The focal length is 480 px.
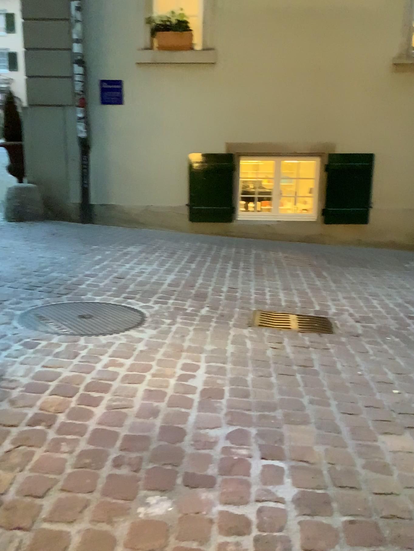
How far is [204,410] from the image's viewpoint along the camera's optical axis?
1783 millimetres

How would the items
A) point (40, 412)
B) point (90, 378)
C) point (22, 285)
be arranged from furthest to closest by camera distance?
point (22, 285)
point (90, 378)
point (40, 412)

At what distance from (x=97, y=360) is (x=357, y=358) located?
1.27 meters

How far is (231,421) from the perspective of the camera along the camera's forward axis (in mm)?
1714

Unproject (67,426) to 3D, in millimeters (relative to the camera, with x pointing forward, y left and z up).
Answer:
(1637, 471, -512)

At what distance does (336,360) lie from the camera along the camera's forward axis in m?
2.38

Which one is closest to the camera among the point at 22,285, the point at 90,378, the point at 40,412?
the point at 40,412

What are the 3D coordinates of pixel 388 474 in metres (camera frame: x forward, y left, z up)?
(1.46, -0.55, -0.60)

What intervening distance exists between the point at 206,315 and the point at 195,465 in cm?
155

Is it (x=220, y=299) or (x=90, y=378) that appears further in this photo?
(x=220, y=299)

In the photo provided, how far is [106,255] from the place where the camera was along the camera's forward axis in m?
4.48

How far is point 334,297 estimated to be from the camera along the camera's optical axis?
3602mm

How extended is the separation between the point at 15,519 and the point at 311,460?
860mm

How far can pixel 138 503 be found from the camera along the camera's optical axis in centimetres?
131

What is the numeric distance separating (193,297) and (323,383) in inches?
56.6

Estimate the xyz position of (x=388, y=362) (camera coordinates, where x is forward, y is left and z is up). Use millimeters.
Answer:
(2364, -892, -429)

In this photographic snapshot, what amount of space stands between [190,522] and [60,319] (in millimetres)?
1686

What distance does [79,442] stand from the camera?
1.56 meters

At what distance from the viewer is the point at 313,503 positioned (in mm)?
1312

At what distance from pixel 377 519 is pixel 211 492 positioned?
444mm

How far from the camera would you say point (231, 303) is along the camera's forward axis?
328 centimetres

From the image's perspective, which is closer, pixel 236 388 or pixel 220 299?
pixel 236 388
